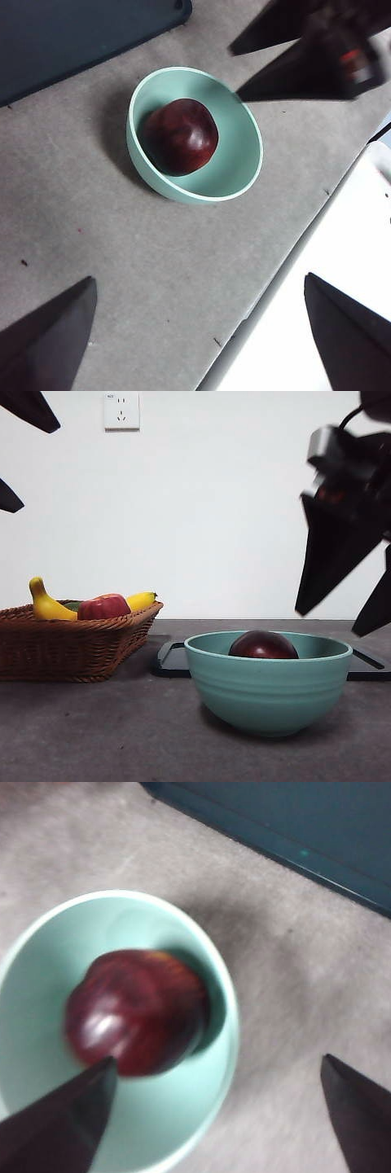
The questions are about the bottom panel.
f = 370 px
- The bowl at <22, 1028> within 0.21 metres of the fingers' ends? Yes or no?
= Yes.
